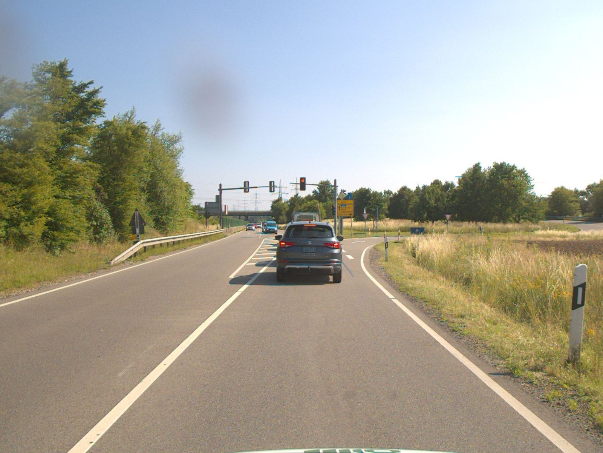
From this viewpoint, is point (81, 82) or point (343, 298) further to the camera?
point (81, 82)

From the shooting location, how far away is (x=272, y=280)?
655 inches

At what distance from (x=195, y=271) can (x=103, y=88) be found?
10.1m

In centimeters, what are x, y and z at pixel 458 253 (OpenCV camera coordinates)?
(564, 94, 2176)

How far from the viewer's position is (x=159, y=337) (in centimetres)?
819

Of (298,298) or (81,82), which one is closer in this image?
(298,298)

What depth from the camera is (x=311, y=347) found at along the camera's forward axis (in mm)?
7634

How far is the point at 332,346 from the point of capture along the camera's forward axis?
25.2 feet

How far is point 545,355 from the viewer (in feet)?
23.3

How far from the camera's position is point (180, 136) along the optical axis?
4799 centimetres

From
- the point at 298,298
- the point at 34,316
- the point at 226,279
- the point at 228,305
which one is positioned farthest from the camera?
the point at 226,279

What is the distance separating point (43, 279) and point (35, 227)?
6174mm

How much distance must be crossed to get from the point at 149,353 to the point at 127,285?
26.9 ft

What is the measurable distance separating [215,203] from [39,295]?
58.7 metres

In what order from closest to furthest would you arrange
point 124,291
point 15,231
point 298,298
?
1. point 298,298
2. point 124,291
3. point 15,231

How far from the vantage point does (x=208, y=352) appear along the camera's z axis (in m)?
7.25

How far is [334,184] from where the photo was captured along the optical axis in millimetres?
67811

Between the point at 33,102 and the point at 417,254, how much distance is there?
687 inches

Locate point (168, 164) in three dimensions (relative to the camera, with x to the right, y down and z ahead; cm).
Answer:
(-995, -442, 4583)

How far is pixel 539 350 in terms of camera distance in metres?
7.25

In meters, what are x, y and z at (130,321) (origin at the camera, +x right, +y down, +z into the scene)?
(-2.61, 1.39, 9.42)

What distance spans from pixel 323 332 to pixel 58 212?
59.3 feet

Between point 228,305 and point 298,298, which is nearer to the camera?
point 228,305
